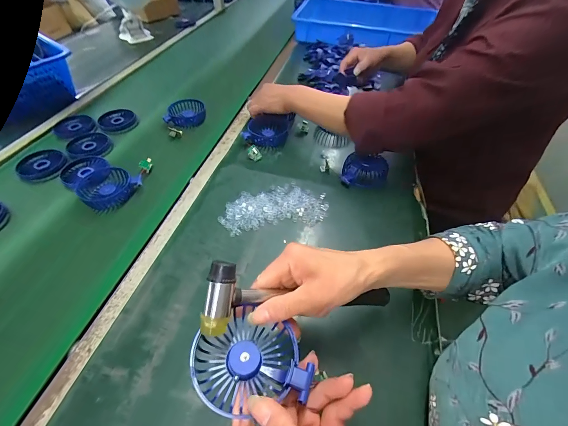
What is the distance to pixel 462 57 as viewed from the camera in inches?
15.90

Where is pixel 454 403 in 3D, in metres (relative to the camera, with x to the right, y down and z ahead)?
(0.151, 0.168, 0.243)

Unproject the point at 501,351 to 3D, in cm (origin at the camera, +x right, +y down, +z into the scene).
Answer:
(18.2, 11.6, 23.1)

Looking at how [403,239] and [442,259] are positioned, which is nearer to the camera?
[442,259]

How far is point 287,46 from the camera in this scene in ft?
3.72

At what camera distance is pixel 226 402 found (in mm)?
232

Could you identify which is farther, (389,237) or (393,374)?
(389,237)

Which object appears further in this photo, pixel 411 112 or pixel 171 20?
pixel 171 20

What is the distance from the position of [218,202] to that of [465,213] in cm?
58.6

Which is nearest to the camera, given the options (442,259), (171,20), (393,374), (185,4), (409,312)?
(442,259)

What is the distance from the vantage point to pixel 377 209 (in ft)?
1.65

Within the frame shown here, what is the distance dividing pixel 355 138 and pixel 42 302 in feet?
2.65

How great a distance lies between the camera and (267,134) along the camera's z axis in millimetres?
617

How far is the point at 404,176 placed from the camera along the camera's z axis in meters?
0.55

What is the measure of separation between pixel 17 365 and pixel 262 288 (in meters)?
0.70

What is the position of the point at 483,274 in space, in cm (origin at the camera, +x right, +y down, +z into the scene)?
(22.3, 6.8, 30.8)

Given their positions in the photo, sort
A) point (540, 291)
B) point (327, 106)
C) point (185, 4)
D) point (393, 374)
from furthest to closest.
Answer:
point (185, 4)
point (327, 106)
point (393, 374)
point (540, 291)

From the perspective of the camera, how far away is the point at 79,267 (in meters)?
0.72

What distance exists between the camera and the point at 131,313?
361 millimetres

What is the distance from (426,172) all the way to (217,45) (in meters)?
1.36

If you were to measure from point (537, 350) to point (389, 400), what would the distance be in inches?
6.77

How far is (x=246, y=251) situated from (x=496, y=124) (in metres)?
0.48

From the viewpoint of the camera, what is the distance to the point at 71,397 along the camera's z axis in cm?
30.1
